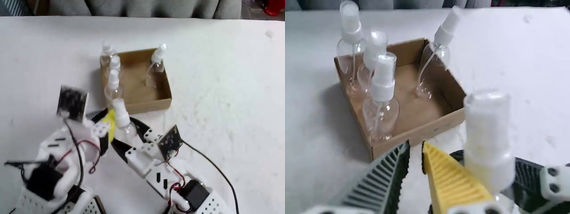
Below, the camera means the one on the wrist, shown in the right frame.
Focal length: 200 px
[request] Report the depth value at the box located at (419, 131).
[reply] About 0.261 m.
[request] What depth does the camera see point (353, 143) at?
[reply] About 0.285 m.
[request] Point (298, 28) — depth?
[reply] About 0.383 m.
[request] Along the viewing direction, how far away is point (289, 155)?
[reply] About 0.266 m.
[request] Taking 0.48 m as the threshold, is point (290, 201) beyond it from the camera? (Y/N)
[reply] N.
